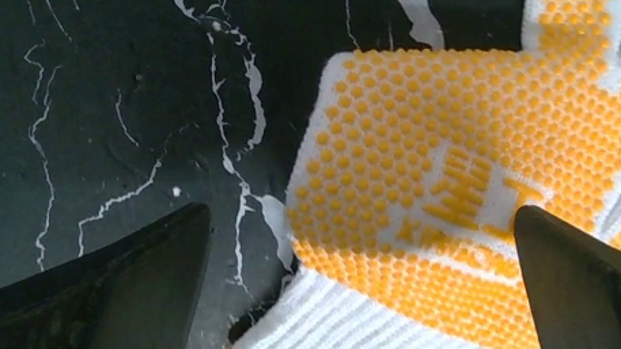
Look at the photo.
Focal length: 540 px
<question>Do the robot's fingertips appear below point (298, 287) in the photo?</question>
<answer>No</answer>
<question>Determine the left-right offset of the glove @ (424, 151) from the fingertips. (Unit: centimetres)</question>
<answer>Right by 1.6 centimetres</answer>
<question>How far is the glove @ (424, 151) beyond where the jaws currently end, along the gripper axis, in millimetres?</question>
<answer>8 millimetres</answer>
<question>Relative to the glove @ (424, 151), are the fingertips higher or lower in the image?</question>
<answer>Lower</answer>
